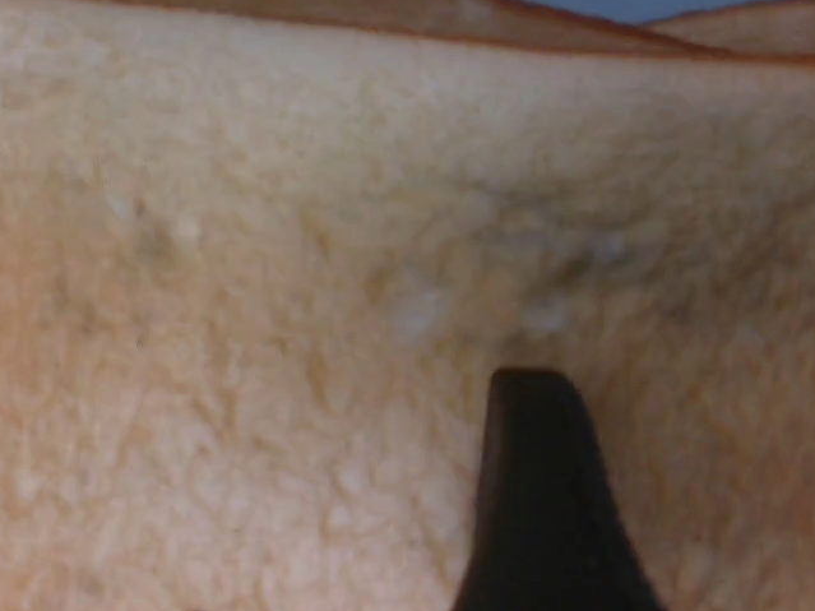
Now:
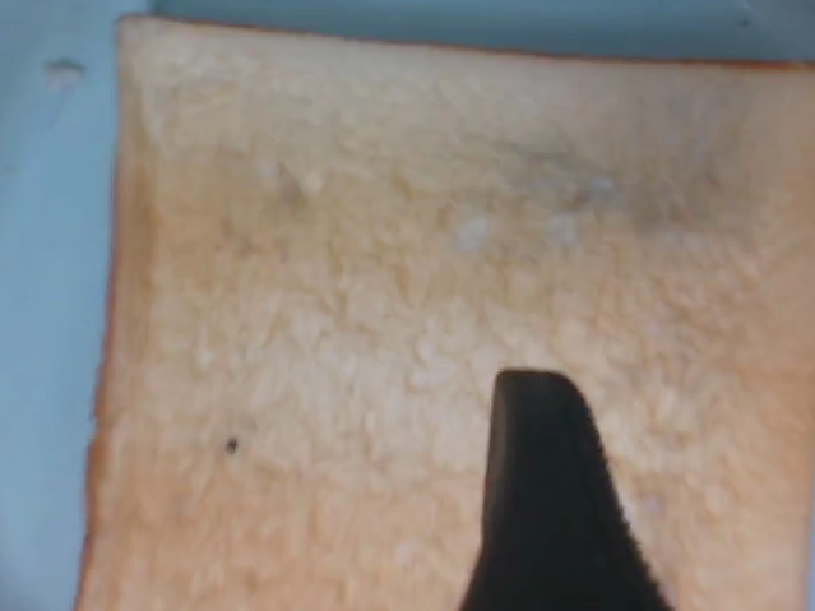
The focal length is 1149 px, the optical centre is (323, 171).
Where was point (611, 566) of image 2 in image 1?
on the gripper
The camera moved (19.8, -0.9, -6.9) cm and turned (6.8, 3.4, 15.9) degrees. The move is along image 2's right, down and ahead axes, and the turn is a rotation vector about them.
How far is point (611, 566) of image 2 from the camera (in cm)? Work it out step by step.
Same point in image 1: it moves with the camera, so can't triangulate
Estimated depth ≈ 7.9 cm
